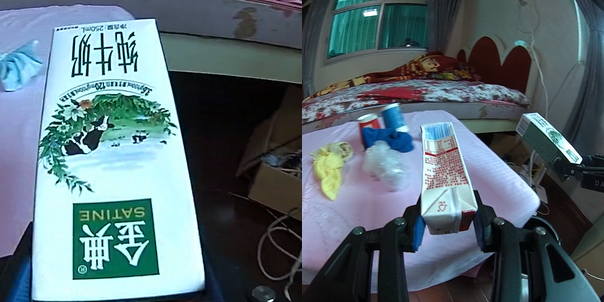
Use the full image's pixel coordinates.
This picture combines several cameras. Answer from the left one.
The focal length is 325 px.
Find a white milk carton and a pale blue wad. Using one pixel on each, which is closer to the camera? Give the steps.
White milk carton: at (113, 163), depth ≈ 10.8 cm
Pale blue wad: at (15, 67), depth ≈ 35.6 cm
Comparison: 10.8 < 35.6
Answer: white milk carton
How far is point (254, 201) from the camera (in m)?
0.788
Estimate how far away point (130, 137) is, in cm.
11.1
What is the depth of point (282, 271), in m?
0.637
